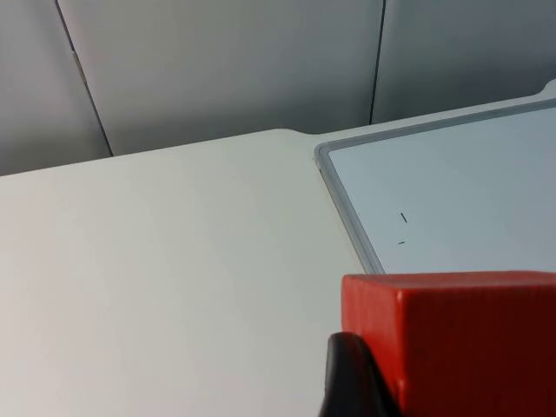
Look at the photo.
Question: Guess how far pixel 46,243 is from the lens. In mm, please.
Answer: 634 millimetres

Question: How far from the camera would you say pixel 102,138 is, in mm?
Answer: 777 millimetres

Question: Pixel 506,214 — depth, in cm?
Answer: 62 centimetres

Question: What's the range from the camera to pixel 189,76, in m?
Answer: 0.73 metres

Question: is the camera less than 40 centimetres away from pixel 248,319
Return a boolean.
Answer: false

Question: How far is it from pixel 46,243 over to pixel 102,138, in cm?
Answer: 20 centimetres

